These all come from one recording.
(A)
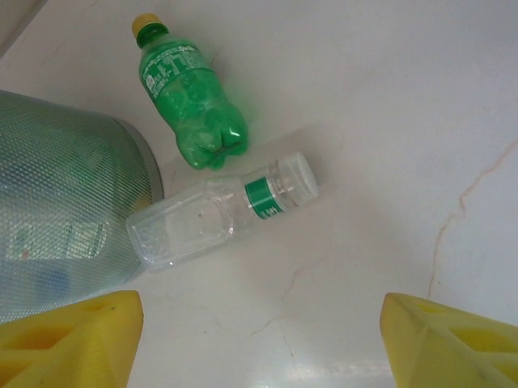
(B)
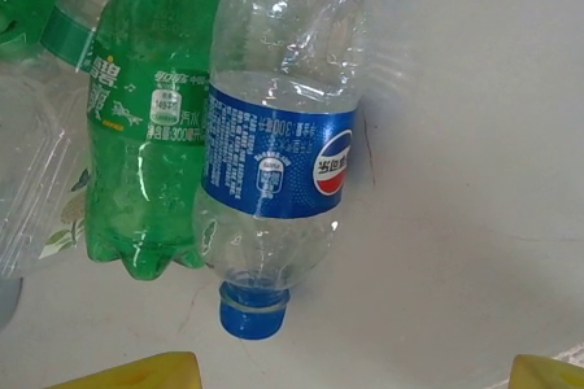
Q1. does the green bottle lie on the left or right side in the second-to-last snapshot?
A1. left

